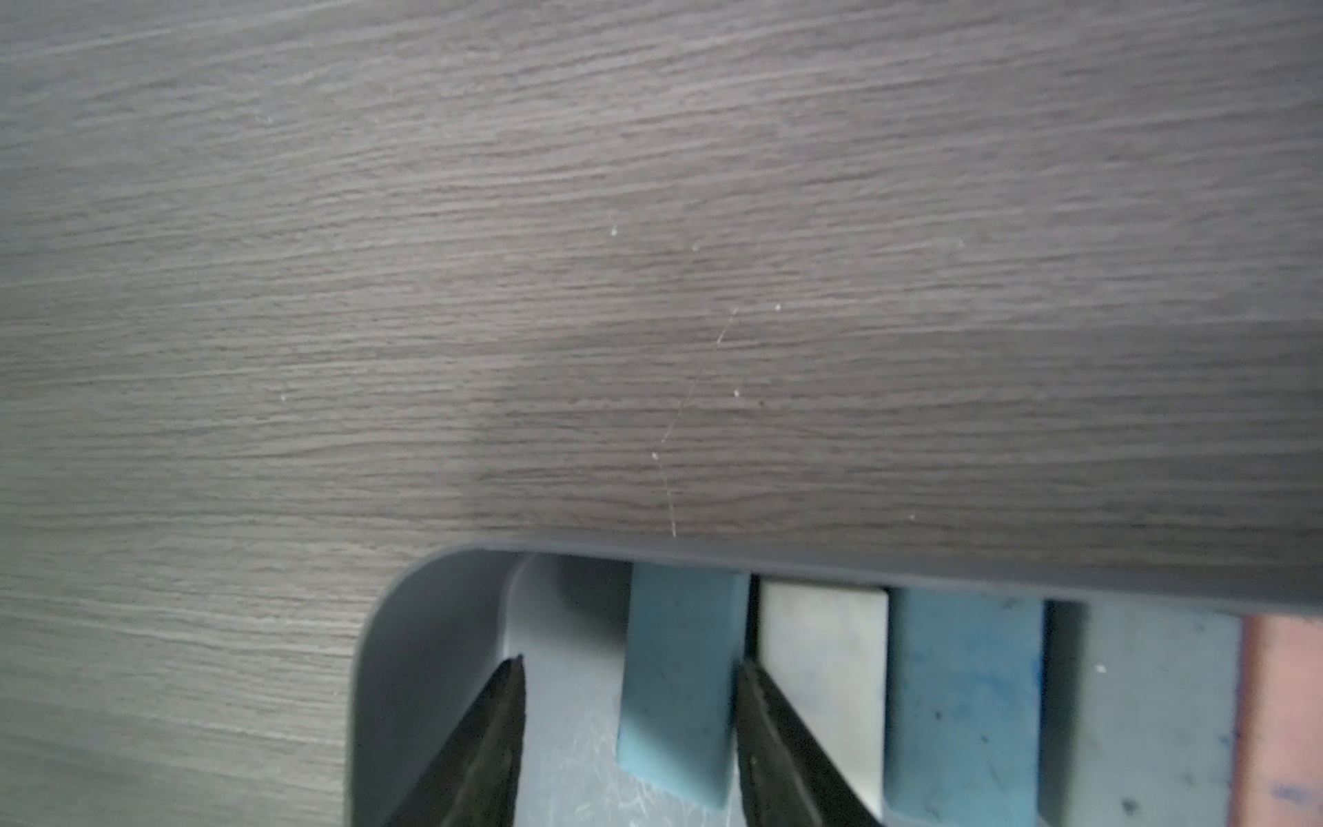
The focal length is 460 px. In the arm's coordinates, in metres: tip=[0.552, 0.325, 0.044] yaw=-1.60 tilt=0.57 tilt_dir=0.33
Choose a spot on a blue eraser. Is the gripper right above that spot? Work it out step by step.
Blue eraser: at (677, 680)
Spot straight below the gripper: (645, 680)
Error right in the picture ≈ 0.006 m
Error up in the picture ≈ 0.000 m
Picture right, in the arm's axes = (cos(yaw), sin(yaw)) = (cos(-1.60), sin(-1.60)) = (-0.029, -1.000)
Picture up, in the arm's axes = (-sin(yaw), cos(yaw)) = (1.000, -0.029)
Move = error right × picture right + error up × picture up = 0.006 × (-0.029, -1.000) + 0.000 × (1.000, -0.029) = (0.000, -0.006) m
Goal = tip + move = (0.552, 0.325) + (0.000, -0.006) = (0.552, 0.319) m
Distance to move = √(0.000² + (-0.006)²) = 0.006 m
Lined up (within 0.02 m)? 0.006 < 0.02, so yes
